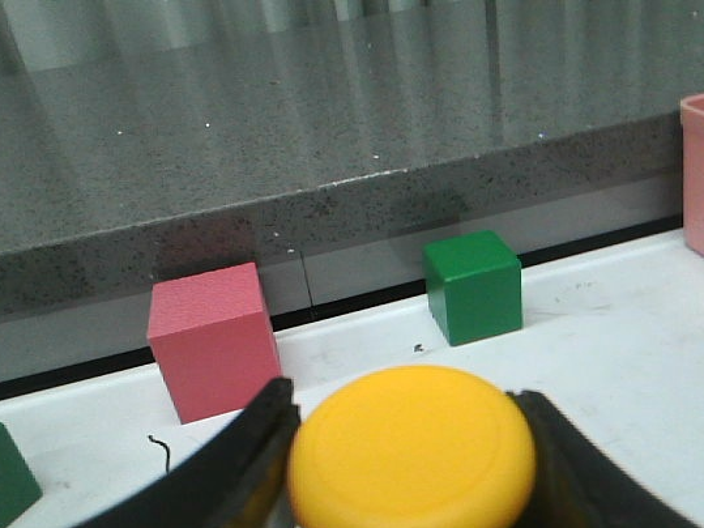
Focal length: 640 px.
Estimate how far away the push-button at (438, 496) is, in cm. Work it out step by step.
Real span ≈ 3.4 cm
Edges: (290, 496), (529, 496)
Apparent span = 529 - 290 = 239 px
Depth = focal length · real span / apparent span = 640 · 3.4 / 239 = 9.1 cm
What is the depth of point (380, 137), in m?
0.46
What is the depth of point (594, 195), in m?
0.45
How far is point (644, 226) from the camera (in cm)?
48.7
